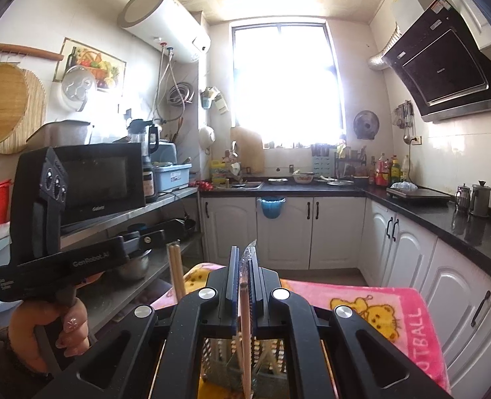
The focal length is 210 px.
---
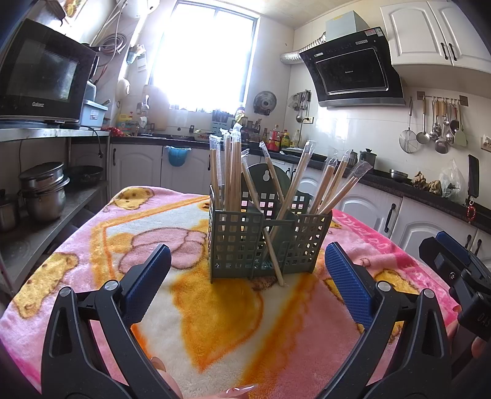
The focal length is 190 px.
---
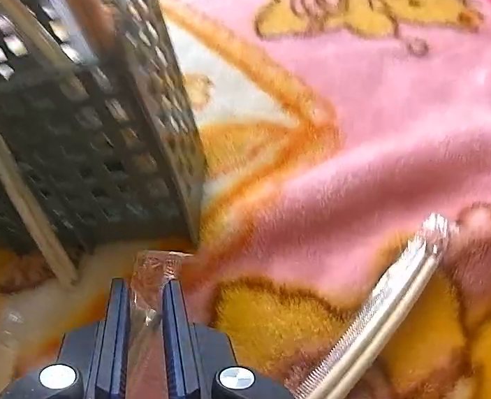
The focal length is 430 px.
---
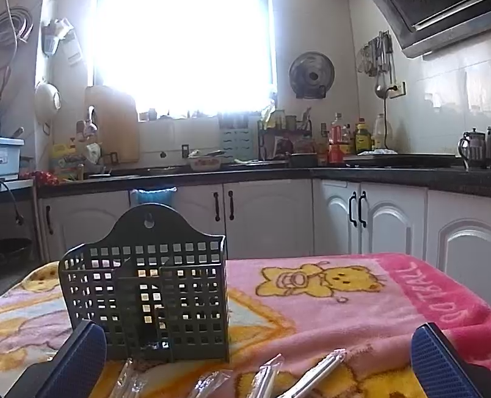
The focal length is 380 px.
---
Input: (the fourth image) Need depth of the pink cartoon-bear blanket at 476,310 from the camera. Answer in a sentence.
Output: The depth of the pink cartoon-bear blanket at 476,310 is 39 cm.
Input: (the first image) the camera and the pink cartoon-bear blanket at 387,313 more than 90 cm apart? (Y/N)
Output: N
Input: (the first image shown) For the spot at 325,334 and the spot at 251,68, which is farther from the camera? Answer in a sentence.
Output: Of the spot at 325,334 and the spot at 251,68, the more distant from the viewpoint is the spot at 251,68.
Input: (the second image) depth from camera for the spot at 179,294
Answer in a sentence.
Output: From where the picture was taken, the spot at 179,294 is about 20 cm away.
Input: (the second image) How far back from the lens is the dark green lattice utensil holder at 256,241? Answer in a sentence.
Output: The estimated depth of the dark green lattice utensil holder at 256,241 from the camera is 25 cm.
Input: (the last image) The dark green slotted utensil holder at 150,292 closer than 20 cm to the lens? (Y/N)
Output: N
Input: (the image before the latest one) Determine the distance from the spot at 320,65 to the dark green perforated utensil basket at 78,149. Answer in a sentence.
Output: The direct distance between the spot at 320,65 and the dark green perforated utensil basket at 78,149 works out to 19 cm.
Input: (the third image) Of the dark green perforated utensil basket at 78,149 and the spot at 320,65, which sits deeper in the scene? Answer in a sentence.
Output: Comparing how far the dark green perforated utensil basket at 78,149 and the spot at 320,65 are from the camera, the farther is the spot at 320,65.
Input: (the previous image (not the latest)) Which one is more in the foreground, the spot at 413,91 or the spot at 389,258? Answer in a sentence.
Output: Looking at the spot at 413,91 and the spot at 389,258, the camera sits closer to the spot at 389,258.
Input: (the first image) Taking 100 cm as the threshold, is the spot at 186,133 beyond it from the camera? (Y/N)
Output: Y
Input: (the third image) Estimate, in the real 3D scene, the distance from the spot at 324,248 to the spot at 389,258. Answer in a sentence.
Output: The actual distance between the spot at 324,248 and the spot at 389,258 is close to 3 cm.
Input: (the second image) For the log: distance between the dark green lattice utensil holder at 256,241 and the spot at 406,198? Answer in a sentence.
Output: The straight-line distance between the dark green lattice utensil holder at 256,241 and the spot at 406,198 is 71 cm.
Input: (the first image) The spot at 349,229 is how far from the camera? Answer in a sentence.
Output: In camera coordinates, the spot at 349,229 has a depth of 138 cm.
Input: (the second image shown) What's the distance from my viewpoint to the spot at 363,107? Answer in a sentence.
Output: In camera coordinates, the spot at 363,107 has a depth of 122 cm.
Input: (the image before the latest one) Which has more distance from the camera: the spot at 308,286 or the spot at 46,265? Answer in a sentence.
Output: In terms of distance to the camera, between the spot at 46,265 and the spot at 308,286 the larger belongs to the spot at 46,265.
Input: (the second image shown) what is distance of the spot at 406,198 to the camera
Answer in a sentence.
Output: From the lens, the spot at 406,198 is about 56 cm away.
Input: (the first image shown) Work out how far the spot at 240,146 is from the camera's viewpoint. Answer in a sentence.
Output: Along the camera's viewing axis, the spot at 240,146 is 195 cm out.
